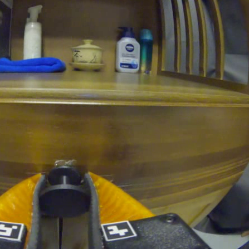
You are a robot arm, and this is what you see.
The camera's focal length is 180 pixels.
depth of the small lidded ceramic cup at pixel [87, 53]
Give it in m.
approximately 0.362 meters
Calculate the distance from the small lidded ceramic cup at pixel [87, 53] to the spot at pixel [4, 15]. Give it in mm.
approximately 238 millimeters
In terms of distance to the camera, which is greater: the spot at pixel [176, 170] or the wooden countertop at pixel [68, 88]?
the spot at pixel [176, 170]
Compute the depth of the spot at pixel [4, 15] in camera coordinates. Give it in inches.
approximately 10.7 inches
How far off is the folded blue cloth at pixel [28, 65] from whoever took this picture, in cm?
approximately 27.9 centimeters
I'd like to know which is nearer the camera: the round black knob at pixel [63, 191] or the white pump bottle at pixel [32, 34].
the round black knob
